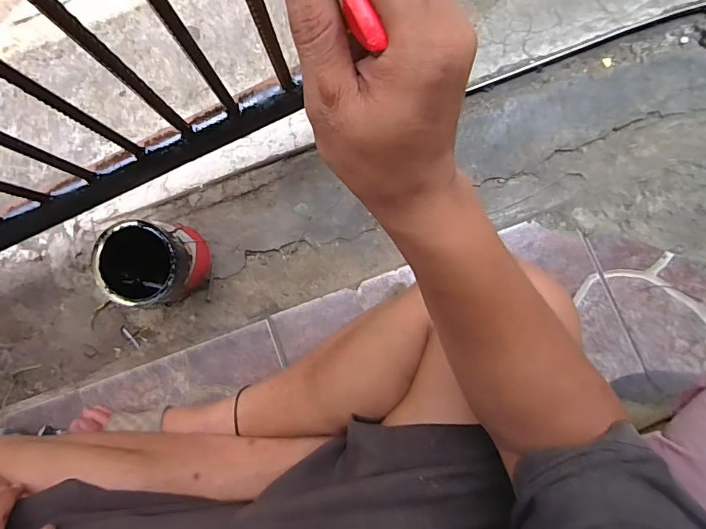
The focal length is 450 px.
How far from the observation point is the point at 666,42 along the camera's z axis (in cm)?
61.5

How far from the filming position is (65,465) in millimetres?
384

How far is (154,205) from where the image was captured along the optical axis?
0.61 m

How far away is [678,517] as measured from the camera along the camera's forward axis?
0.820 feet

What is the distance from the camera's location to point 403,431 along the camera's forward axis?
1.213 ft

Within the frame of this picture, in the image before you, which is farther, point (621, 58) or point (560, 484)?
point (621, 58)

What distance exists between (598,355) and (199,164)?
1.885ft

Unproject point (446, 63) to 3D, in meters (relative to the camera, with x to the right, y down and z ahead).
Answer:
(0.035, -0.077, 0.176)

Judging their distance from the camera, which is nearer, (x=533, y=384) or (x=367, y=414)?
(x=533, y=384)

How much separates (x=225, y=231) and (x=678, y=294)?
0.56 metres

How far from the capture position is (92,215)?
2.028ft

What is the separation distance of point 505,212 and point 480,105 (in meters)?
0.15

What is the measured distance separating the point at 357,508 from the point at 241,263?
1.187 ft

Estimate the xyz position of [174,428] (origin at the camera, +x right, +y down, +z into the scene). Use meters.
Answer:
(-0.206, 0.188, 0.497)

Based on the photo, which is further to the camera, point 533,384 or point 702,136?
point 702,136

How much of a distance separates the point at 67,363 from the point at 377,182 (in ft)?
2.13

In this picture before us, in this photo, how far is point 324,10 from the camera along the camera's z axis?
17.4cm

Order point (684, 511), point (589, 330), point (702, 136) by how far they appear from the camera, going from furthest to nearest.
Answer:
1. point (702, 136)
2. point (589, 330)
3. point (684, 511)

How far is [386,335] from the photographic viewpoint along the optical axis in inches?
15.39

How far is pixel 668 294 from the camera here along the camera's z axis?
55.6cm

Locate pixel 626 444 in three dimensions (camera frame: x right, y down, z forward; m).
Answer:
(0.155, 0.103, 0.272)

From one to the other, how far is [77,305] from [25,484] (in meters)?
0.32

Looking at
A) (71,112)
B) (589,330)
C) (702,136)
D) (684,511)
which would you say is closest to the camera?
(684,511)
